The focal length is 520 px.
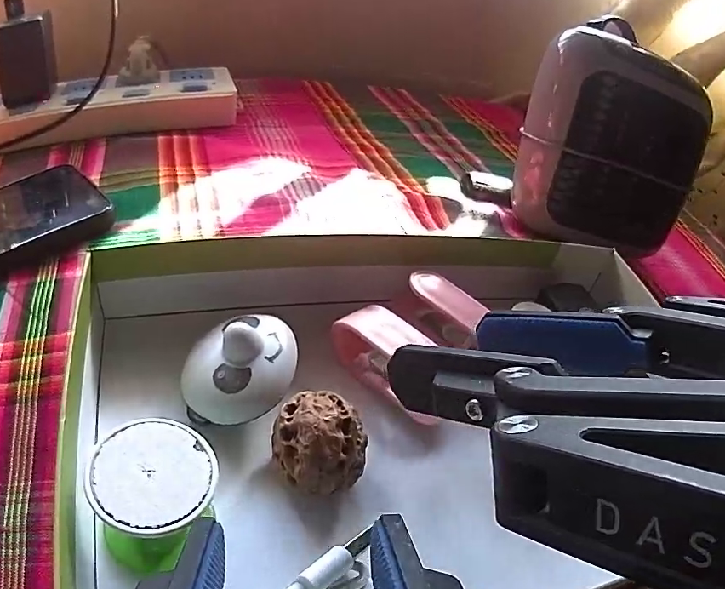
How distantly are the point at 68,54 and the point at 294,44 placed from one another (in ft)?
0.717

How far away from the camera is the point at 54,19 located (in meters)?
0.387

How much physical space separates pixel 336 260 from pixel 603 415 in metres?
0.138

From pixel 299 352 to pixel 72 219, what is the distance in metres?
0.134

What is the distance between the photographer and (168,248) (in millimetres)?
184

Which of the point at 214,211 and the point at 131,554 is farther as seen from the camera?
the point at 214,211

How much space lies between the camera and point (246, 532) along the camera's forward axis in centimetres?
13.9

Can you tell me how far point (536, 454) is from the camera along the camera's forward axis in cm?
7.6

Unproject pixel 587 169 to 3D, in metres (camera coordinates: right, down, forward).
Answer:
(0.128, -0.075, 0.276)

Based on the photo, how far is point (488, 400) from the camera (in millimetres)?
115

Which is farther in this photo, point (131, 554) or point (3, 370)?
point (3, 370)

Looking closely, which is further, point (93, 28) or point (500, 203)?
point (93, 28)

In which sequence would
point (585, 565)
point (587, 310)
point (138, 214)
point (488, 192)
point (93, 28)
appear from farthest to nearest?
point (93, 28), point (488, 192), point (138, 214), point (587, 310), point (585, 565)

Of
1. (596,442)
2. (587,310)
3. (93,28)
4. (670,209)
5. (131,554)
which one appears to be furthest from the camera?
(93,28)

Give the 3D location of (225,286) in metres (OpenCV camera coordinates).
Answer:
(-0.054, -0.004, 0.202)

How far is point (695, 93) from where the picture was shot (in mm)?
250

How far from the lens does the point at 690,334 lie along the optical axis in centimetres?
12.6

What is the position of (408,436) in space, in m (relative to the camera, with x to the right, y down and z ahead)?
(0.017, 0.049, 0.179)

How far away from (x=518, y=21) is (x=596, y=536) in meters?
0.570

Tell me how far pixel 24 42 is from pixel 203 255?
0.252 meters

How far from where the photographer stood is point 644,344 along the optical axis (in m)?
0.132

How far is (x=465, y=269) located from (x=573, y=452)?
163 millimetres

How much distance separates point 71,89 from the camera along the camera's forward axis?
0.334 m
